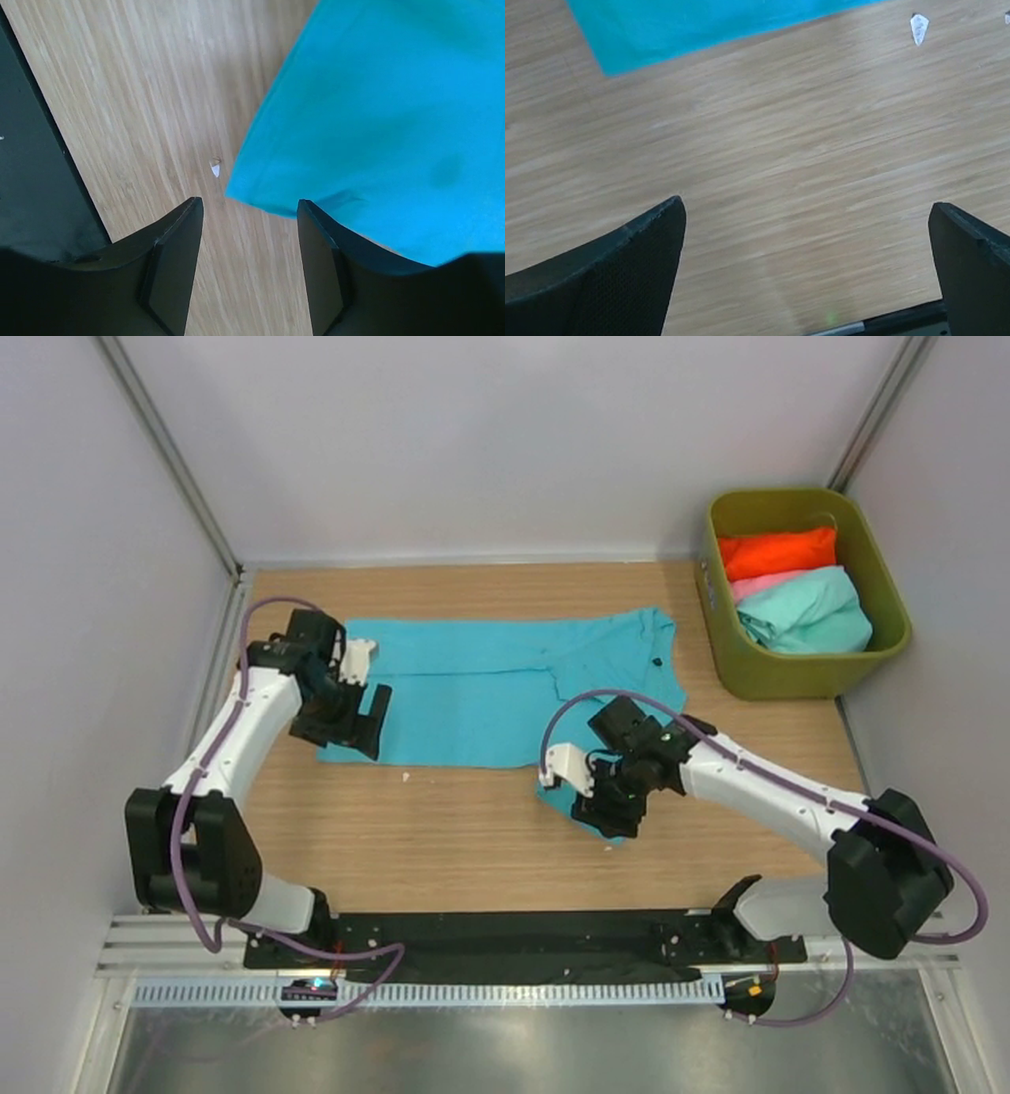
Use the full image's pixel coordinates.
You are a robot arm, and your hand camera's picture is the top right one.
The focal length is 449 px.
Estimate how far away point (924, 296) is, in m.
0.350
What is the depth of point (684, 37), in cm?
21.7
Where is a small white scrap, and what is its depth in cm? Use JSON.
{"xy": [920, 28], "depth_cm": 22.8}
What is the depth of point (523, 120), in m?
0.237
